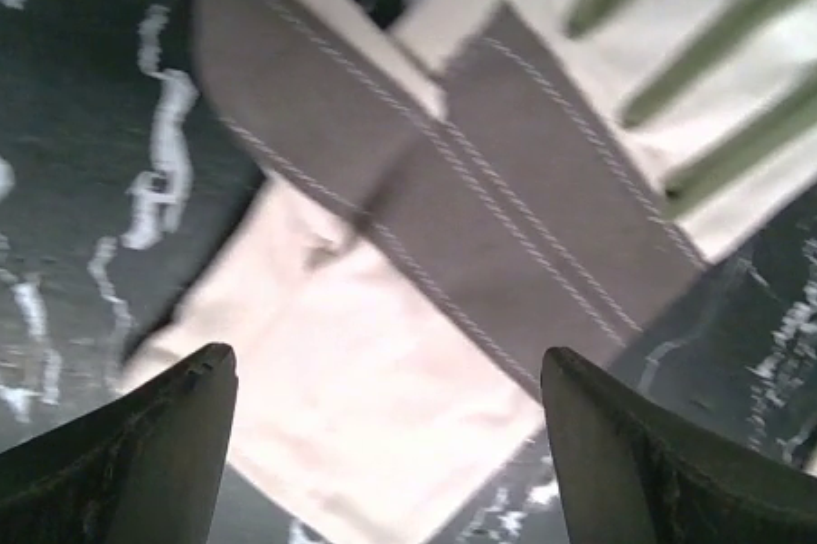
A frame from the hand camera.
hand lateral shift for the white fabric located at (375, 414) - 0.5 centimetres left.
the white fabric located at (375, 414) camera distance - 23.6 centimetres.
